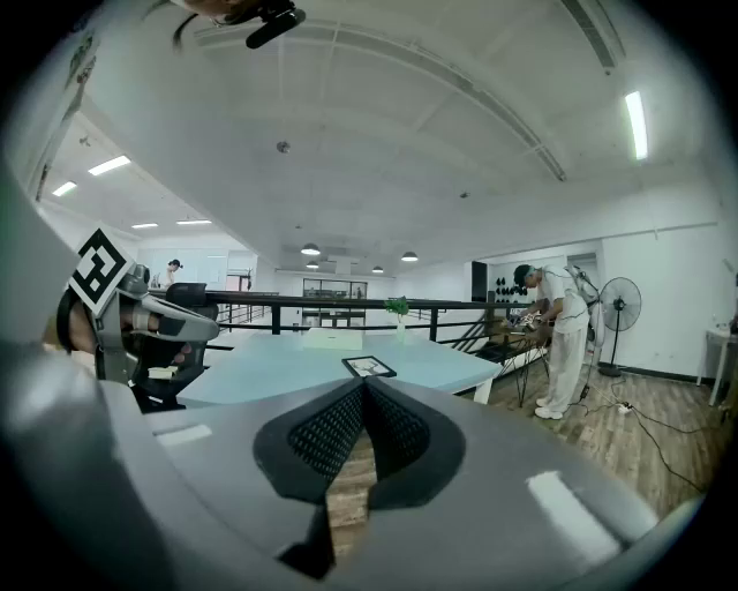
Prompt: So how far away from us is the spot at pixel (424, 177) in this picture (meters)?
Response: 3.055 m

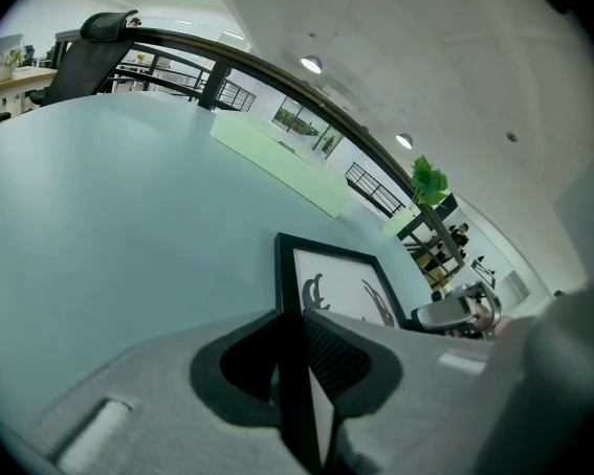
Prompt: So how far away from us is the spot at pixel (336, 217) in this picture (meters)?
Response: 0.346 m

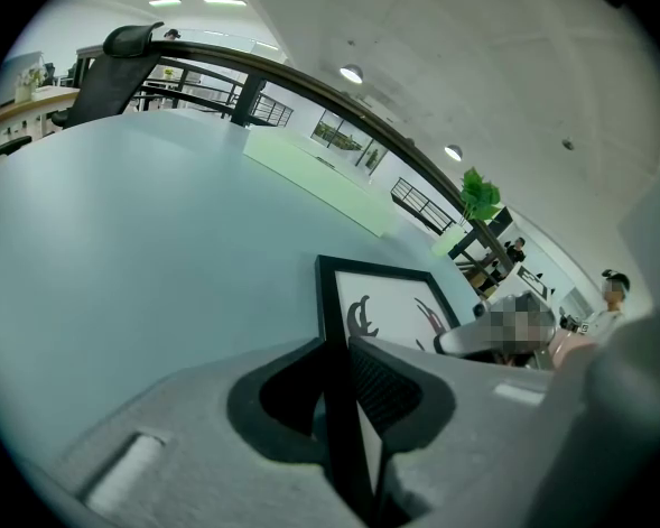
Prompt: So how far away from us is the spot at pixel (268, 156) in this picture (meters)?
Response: 0.271 m

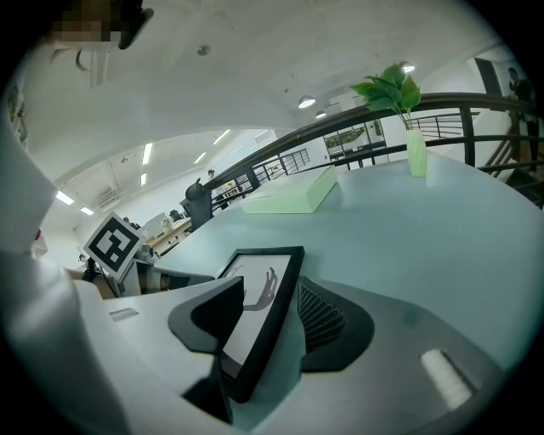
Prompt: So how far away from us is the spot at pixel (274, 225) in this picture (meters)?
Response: 0.334 m

